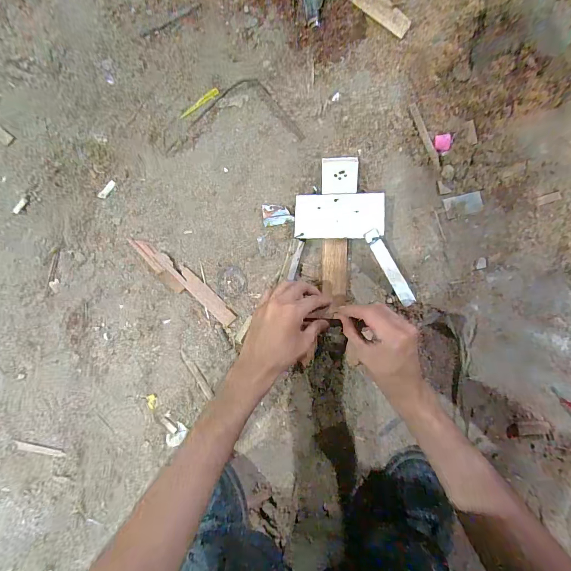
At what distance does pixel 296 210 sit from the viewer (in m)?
0.475

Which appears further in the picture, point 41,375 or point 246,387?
point 41,375

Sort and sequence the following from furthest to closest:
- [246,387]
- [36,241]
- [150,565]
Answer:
[36,241] → [246,387] → [150,565]

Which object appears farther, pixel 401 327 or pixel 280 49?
pixel 280 49

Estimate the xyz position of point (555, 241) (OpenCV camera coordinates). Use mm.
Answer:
(401, -65, 492)

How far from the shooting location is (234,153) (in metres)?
0.480

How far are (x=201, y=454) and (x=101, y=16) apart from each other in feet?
1.986

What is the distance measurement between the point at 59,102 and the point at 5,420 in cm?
46.2

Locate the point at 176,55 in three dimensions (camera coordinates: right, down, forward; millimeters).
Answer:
(-159, -334, 481)

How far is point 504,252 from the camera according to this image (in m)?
0.496

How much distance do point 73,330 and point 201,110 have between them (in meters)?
0.368

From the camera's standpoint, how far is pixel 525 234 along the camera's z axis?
49.3cm

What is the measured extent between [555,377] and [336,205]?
0.412 metres

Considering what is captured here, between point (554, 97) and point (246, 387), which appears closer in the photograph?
point (246, 387)

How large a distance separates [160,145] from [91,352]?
31.6 centimetres

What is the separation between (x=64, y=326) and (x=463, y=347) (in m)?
0.580

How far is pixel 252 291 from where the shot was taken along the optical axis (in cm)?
49.2

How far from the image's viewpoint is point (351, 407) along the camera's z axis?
49.0 cm

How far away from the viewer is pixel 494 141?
19.07 inches

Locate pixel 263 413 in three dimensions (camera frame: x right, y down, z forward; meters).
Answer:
(-0.033, 0.188, 0.488)

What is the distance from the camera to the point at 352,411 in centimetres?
49.0

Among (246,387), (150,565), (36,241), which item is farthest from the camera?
(36,241)

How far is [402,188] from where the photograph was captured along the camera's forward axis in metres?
0.493
